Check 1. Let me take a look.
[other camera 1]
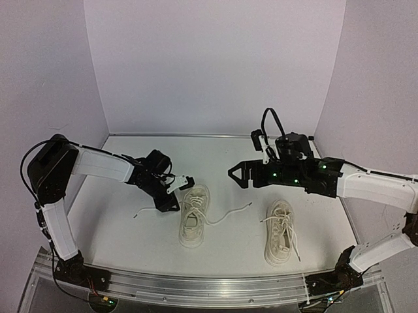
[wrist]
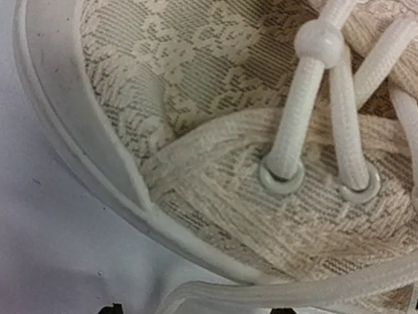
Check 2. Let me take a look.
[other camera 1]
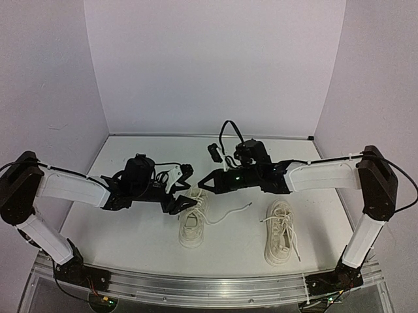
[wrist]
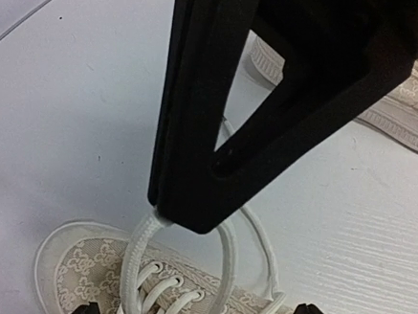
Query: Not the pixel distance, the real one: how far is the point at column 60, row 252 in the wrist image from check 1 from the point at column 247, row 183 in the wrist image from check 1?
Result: I get 0.085 metres.
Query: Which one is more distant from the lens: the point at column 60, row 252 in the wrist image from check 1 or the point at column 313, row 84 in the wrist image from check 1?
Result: The point at column 60, row 252 in the wrist image from check 1 is more distant.
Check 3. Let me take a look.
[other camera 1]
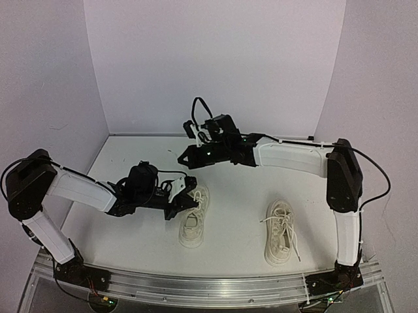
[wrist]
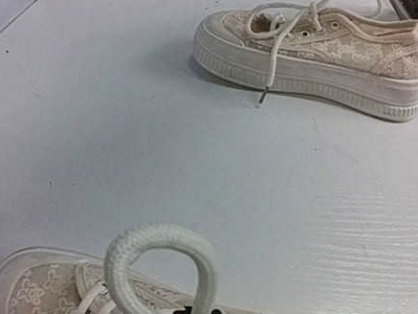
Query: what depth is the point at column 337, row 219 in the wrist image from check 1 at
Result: Around 0.060 metres.
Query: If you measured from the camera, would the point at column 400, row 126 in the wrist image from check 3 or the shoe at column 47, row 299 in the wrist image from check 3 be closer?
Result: The shoe at column 47, row 299 in the wrist image from check 3, I think.
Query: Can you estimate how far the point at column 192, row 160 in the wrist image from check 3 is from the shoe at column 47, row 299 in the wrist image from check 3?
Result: Around 0.159 metres.
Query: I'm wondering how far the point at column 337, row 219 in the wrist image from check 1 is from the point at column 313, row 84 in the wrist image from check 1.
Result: Looks like 0.027 metres.
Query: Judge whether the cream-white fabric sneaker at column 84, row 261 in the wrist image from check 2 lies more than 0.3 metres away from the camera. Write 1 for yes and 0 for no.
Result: 0
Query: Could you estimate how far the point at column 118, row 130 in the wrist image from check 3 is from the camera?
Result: Its depth is about 0.304 metres.
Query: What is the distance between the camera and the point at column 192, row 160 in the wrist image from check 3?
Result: It's roughly 0.274 metres from the lens.
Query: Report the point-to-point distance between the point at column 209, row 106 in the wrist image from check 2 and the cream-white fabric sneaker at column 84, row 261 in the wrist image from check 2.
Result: It's about 0.166 metres.
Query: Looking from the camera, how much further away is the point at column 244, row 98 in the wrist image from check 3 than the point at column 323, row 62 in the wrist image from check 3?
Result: The point at column 244, row 98 in the wrist image from check 3 is 0.041 metres farther back.
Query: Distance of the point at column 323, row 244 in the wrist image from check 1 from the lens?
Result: Around 0.062 metres.
